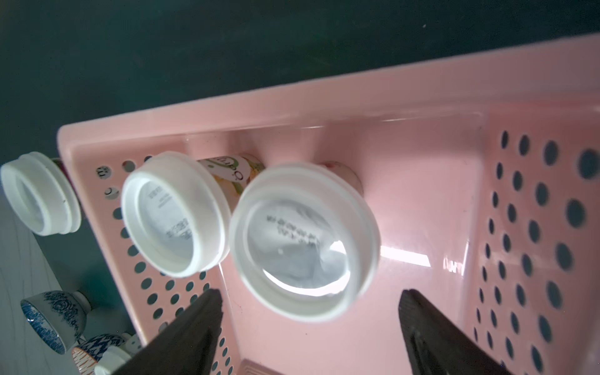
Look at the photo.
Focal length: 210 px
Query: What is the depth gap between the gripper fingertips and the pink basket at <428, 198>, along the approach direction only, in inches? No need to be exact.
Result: Roughly 2 in.
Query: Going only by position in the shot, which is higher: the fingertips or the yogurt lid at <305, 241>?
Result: In the shot, the yogurt lid at <305, 241> appears higher than the fingertips.
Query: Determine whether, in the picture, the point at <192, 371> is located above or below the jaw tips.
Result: The point at <192, 371> appears below the jaw tips in the picture.
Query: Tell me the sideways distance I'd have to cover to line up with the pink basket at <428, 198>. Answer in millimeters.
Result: I'd say 80 mm right.
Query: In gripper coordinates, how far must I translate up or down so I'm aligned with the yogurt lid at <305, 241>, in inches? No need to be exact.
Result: Move 1 in up.
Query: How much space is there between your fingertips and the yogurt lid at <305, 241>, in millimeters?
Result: About 26 mm from the yogurt lid at <305, 241>.
